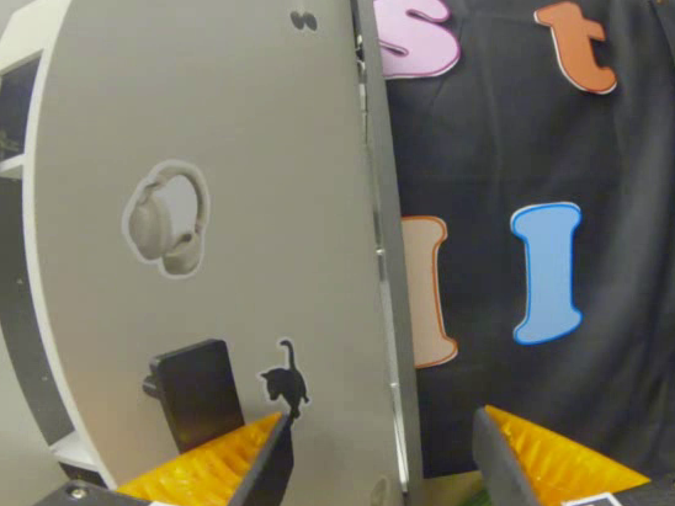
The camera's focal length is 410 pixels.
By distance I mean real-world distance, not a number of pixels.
As the crow flies, point (567, 202) to point (412, 392) is 590 mm.
The estimated depth of point (412, 392) from the camera is 331 mm.
Of point (416, 163) and point (270, 341), the one with the larger depth is point (416, 163).
In this photo, of point (446, 337) and point (117, 368), the more distant one is point (446, 337).
Point (404, 129) lies at roughly 679 mm from the camera.
